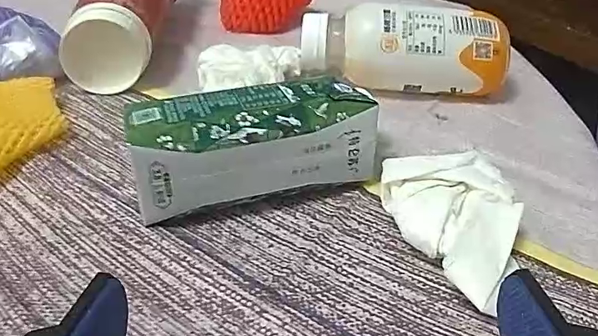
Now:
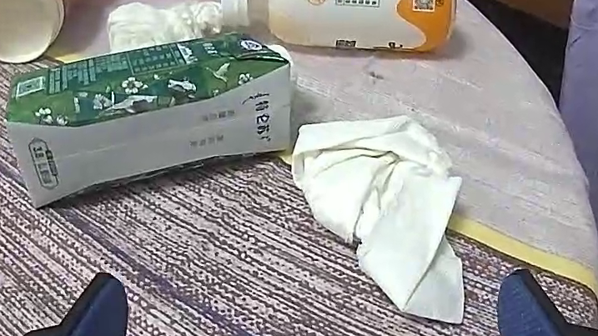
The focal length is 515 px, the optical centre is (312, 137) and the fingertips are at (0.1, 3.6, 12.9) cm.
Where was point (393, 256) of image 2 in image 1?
[472, 268]
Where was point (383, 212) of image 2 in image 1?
[460, 232]
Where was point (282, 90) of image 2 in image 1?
[370, 128]
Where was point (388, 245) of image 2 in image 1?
[467, 260]
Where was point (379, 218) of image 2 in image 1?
[458, 237]
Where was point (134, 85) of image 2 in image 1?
[246, 119]
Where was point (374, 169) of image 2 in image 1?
[450, 196]
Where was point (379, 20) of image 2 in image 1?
[444, 67]
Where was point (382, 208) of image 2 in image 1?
[459, 228]
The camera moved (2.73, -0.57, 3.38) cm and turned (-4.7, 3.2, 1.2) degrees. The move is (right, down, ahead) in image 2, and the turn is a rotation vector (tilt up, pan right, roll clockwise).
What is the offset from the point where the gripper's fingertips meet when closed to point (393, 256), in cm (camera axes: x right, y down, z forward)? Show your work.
In image 1: (472, 268)
Lens distortion: too large to triangulate
Depth ≈ 17.3 cm
Right of the camera = (x − centre x) × depth / focal length = (393 − 312) × 17.3 / 515 = 2.7 cm
Down from the camera = (y − centre y) × depth / focal length = (256 − 137) × 17.3 / 515 = 4.0 cm
Offset = (right, down, depth) − fingertips = (2.7, 4.0, 17.3) − (0.1, 3.6, 12.9) = (2.6, 0.4, 4.4) cm
Between the fingers? no
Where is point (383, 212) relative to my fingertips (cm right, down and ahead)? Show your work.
In image 1: (460, 232)
Lens distortion: too large to triangulate
Depth ≈ 18.8 cm
Right of the camera = (x − centre x) × depth / focal length = (383 − 312) × 18.8 / 515 = 2.6 cm
Down from the camera = (y − centre y) × depth / focal length = (212 − 137) × 18.8 / 515 = 2.7 cm
Offset = (right, down, depth) − fingertips = (2.6, 2.7, 18.8) − (0.1, 3.6, 12.9) = (2.5, -0.9, 5.9) cm
Between the fingers? no
